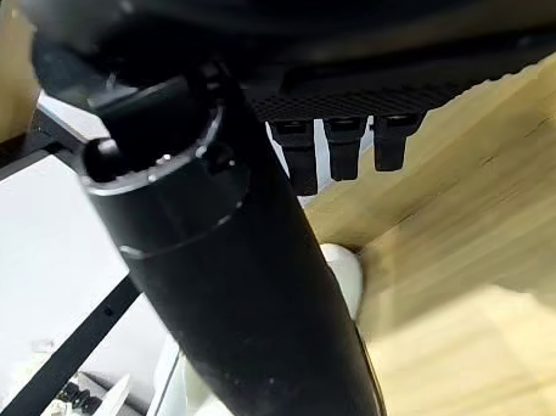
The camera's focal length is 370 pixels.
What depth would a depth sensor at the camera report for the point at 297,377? Roughly 6.8 cm from the viewpoint.
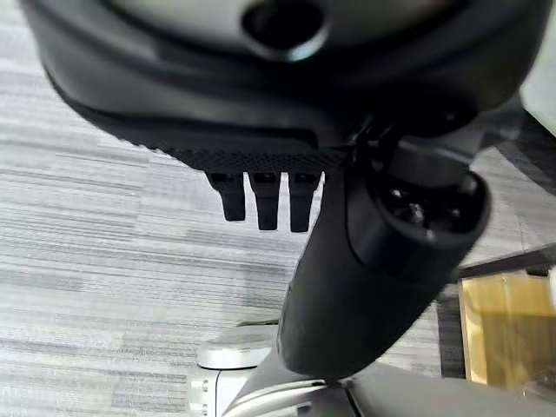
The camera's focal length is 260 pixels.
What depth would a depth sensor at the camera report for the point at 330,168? Roughly 7.1 cm from the viewpoint.
